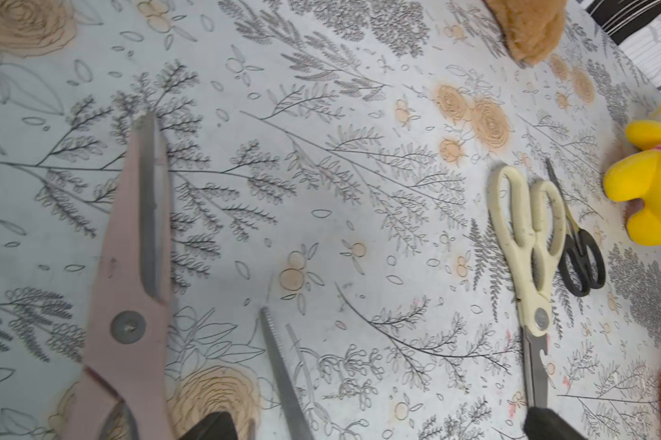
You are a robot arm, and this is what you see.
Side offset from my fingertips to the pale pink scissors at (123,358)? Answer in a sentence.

The off-center distance of the pale pink scissors at (123,358) from the gripper centerline is 3.8 inches left.

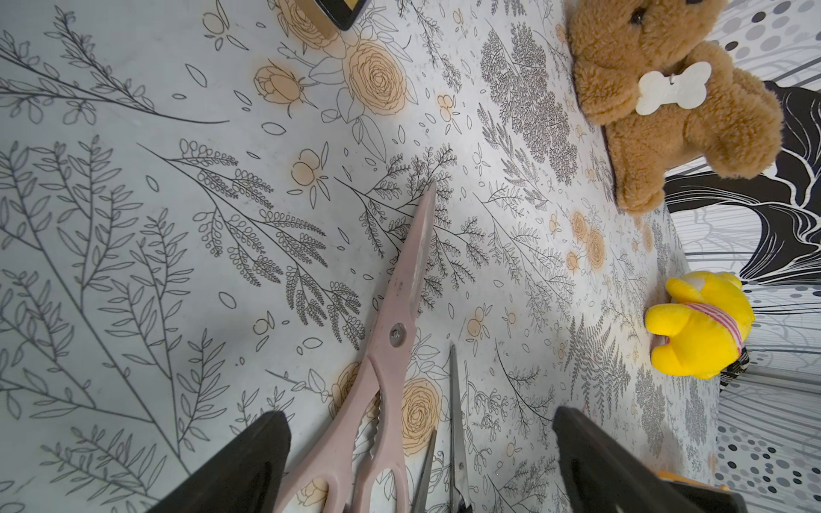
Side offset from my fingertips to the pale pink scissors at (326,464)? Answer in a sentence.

The off-center distance of the pale pink scissors at (326,464) from the gripper centerline is 1.6 inches left.

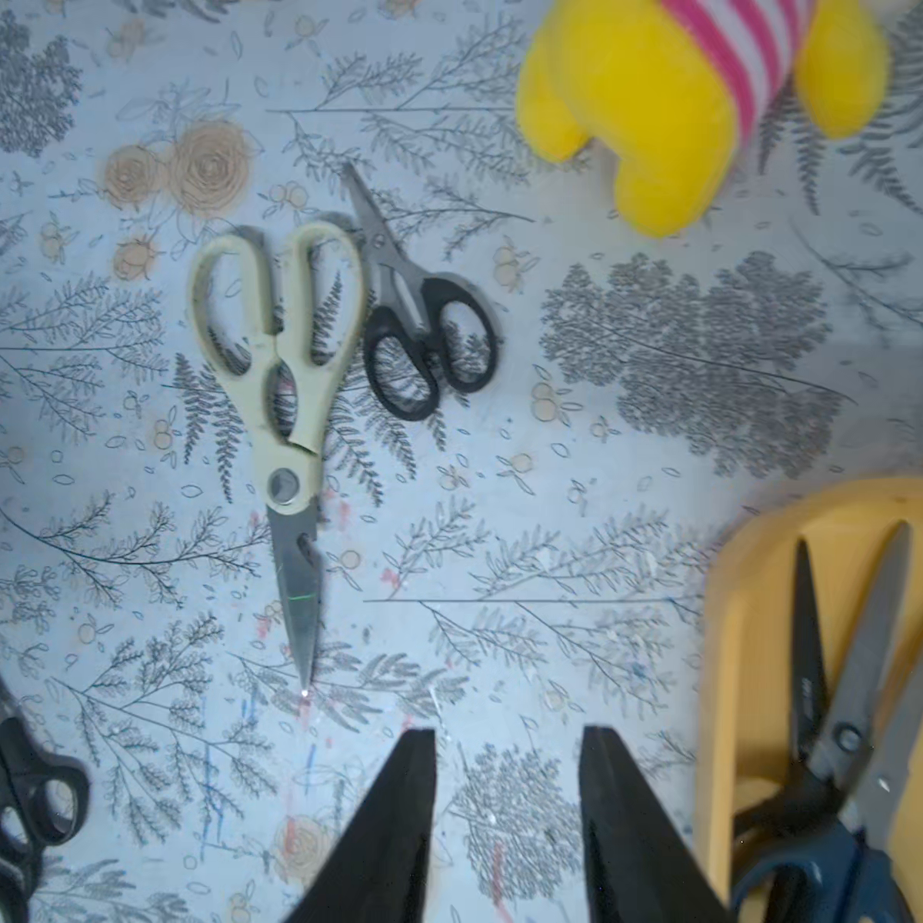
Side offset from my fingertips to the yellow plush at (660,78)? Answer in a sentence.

The off-center distance of the yellow plush at (660,78) from the gripper centerline is 1.8 inches right.

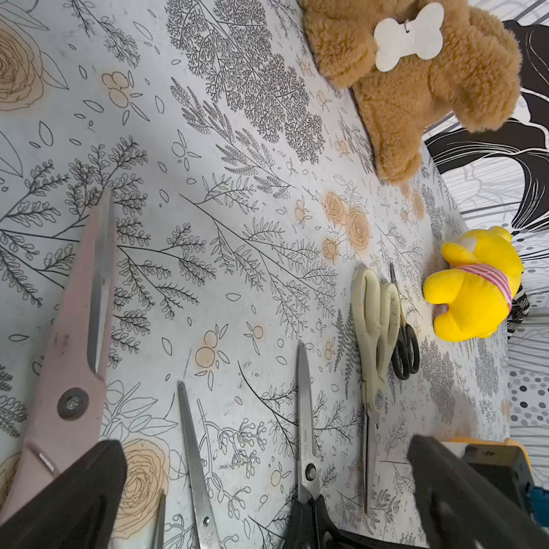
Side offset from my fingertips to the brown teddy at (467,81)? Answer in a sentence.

The off-center distance of the brown teddy at (467,81) from the gripper centerline is 7.0 inches right.

